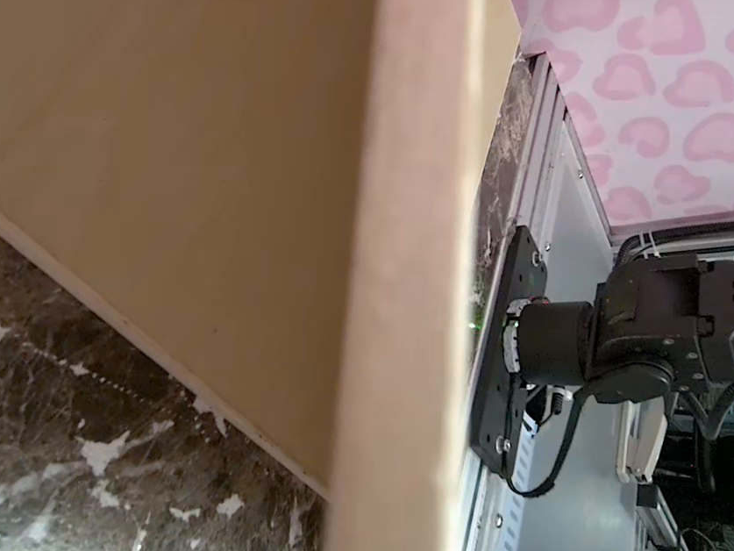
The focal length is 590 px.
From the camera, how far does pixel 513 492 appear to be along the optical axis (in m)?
0.491

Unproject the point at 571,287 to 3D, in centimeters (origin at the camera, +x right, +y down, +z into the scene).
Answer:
(22.3, 1.2, 65.1)

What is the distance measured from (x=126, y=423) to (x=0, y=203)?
0.084 m

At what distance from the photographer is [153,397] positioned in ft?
0.733

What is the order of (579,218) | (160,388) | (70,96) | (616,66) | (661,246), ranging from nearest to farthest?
(70,96), (160,388), (616,66), (579,218), (661,246)

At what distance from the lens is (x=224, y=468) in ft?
0.820

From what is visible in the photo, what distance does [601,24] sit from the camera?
615mm

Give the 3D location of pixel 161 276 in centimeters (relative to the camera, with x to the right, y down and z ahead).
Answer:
(-7.8, 0.1, 22.1)

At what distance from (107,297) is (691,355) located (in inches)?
13.82

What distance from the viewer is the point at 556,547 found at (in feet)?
1.883

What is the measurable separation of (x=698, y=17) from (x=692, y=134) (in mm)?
142

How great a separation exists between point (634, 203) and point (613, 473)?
0.327 metres

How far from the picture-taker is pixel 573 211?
678 millimetres

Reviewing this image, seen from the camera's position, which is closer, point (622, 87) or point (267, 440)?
point (267, 440)

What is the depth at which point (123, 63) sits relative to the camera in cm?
21.2

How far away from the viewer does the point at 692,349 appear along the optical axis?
1.247 ft

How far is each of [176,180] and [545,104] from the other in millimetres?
486

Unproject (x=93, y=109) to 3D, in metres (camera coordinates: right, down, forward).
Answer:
(-0.095, -0.054, 0.201)

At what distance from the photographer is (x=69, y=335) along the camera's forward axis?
0.198 metres

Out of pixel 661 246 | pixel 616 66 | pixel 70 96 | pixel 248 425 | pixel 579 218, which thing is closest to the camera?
pixel 70 96

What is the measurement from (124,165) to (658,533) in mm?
984

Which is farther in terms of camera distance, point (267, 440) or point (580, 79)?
point (580, 79)
